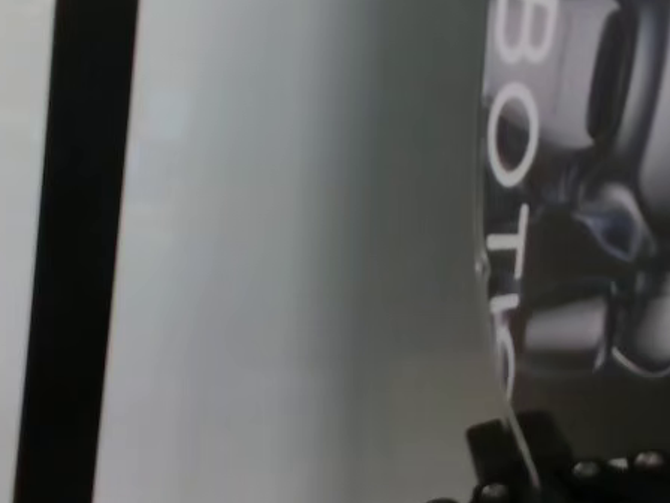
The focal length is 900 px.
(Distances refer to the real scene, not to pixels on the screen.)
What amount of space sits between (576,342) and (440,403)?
5.9cm

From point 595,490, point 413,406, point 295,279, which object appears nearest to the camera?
point 595,490

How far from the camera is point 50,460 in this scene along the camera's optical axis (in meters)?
0.174

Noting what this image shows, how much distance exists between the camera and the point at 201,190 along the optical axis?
0.186 metres

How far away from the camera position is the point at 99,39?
16.5cm

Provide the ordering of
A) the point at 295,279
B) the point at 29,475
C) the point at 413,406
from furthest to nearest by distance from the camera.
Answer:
1. the point at 413,406
2. the point at 295,279
3. the point at 29,475

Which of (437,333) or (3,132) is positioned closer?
(3,132)

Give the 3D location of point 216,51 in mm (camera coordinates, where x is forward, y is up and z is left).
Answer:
(182, 40, 24)

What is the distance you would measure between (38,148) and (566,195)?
0.104m

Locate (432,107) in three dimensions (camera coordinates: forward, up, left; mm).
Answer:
(225, 36, -24)

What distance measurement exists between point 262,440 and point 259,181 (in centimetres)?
6.0

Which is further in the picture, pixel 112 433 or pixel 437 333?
pixel 437 333

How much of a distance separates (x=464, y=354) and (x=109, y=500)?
0.106 metres

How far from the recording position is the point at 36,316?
0.167 meters

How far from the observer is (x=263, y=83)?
7.51 inches

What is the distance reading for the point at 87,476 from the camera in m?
0.180

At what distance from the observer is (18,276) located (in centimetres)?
16.3

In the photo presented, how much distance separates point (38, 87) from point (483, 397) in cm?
15.2

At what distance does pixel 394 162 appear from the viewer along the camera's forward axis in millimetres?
220

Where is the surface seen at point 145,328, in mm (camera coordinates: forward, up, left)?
(183, -16, 39)

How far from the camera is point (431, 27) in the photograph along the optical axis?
0.719ft

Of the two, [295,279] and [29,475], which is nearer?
[29,475]
